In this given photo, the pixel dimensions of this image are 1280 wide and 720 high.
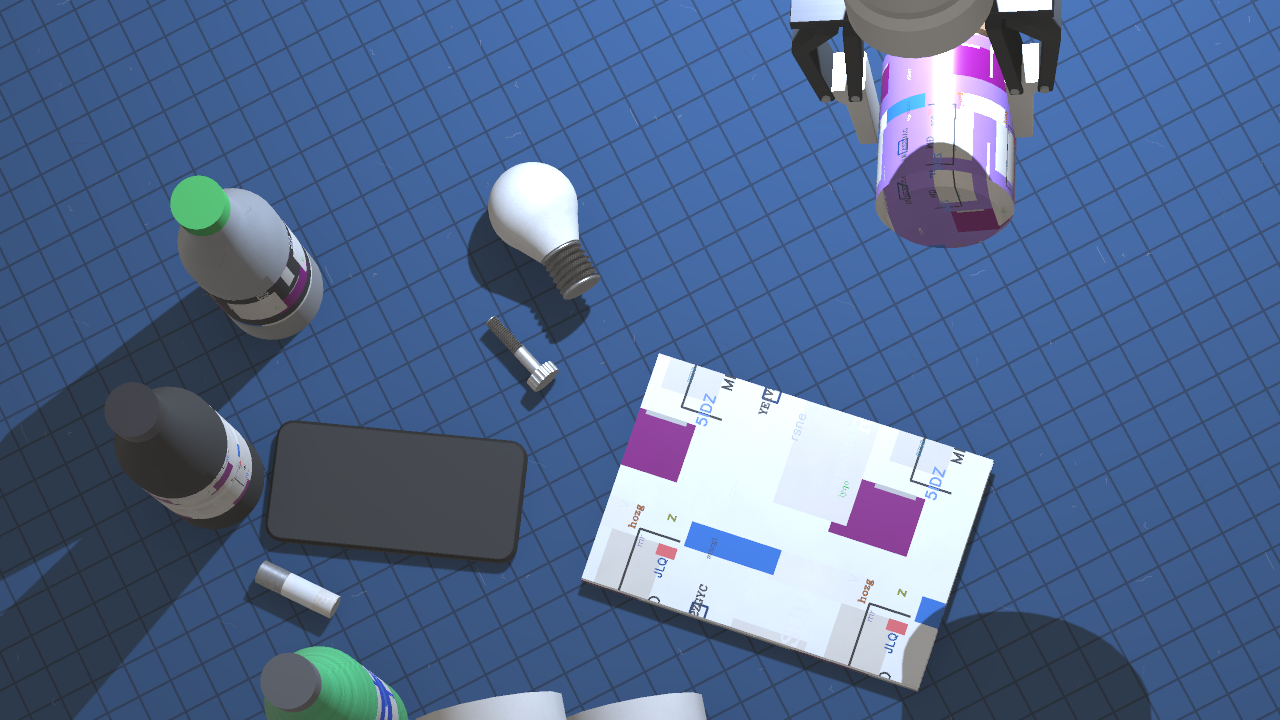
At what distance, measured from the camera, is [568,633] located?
245.4 cm

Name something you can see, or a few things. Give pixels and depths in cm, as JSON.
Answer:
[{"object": "battery", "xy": [297, 589], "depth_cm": 245.9}, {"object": "bolt", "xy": [524, 356], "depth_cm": 247.4}]

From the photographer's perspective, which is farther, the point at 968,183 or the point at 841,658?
the point at 841,658

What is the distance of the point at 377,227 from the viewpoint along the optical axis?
8.239 feet

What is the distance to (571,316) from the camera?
249.0cm

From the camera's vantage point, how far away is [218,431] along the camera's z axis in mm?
2354

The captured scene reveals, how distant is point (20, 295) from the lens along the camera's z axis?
8.281ft

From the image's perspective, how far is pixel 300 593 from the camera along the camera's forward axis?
8.067 ft

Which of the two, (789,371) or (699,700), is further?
(789,371)

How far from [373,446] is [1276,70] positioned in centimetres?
57.6

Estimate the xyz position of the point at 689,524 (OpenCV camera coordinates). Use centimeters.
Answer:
(2.9, 9.6, 245.0)

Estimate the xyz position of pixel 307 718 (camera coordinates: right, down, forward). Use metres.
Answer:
(-0.179, 0.193, 2.270)

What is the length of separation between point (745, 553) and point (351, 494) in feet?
0.77

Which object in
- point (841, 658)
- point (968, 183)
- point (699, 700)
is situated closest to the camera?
point (968, 183)

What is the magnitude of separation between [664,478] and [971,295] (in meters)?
0.21

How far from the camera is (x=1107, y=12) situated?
2494 mm

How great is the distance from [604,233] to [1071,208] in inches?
10.86

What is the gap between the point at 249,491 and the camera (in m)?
2.46
